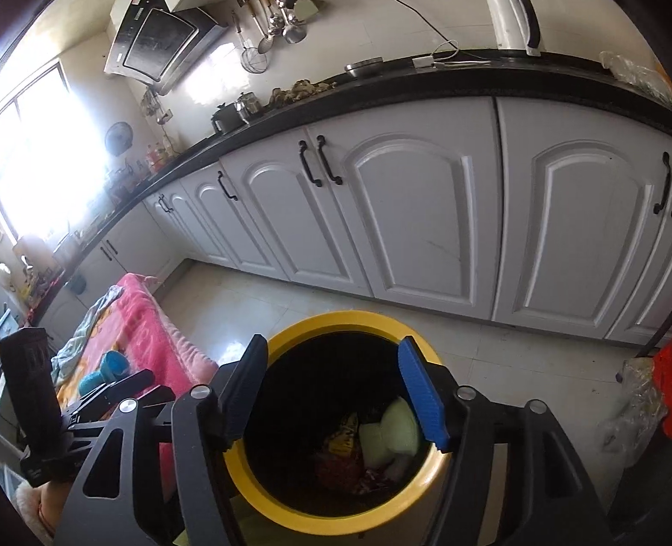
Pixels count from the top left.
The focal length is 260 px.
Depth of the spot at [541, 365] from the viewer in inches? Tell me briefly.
21.8 inches or so.

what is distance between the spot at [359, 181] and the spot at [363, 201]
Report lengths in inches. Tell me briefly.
Straight line: 2.2 inches.

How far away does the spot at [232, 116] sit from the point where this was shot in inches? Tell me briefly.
Somewhere near 45.8 inches.

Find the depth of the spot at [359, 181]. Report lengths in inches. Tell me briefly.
Estimated at 22.2 inches.

